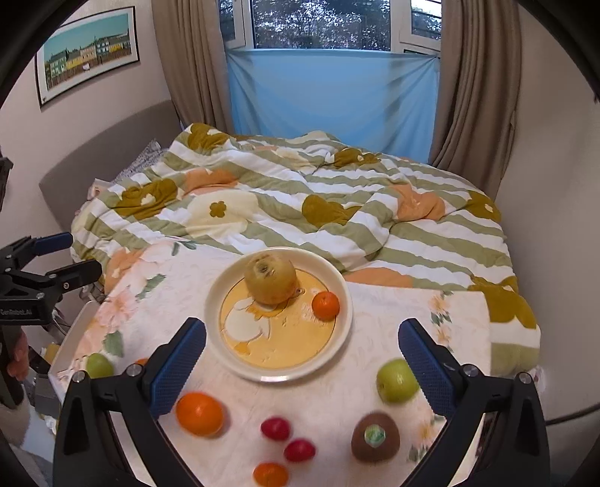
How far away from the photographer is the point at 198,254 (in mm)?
410

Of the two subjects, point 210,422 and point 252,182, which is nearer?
point 210,422

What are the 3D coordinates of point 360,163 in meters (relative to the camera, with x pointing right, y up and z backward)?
(0.272, 0.422, -0.972)

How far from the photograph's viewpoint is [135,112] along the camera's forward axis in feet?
3.201

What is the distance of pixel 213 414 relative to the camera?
0.636ft

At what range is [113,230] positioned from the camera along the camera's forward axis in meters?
0.746

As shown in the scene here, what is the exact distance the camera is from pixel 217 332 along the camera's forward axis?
28.5 cm

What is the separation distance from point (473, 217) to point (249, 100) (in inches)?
58.81

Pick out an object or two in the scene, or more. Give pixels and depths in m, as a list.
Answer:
- orange (200, 414): 0.187 m
- green apple (396, 380): 0.205 m
- large yellow-green fruit (270, 277): 0.285 m
- small mandarin (325, 305): 0.287 m
- plate (347, 318): 0.271 m
- kiwi (375, 436): 0.167 m

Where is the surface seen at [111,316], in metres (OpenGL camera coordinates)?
(-0.352, -0.113, -0.310)

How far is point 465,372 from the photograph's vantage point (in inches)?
2.36

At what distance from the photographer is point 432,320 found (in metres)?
0.292

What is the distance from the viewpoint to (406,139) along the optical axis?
1176mm

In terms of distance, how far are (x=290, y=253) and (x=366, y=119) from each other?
1228 mm

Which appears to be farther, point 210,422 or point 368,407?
point 368,407

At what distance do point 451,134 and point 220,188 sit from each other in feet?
3.874

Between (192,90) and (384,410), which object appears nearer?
(384,410)

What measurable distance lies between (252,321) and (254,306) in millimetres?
23
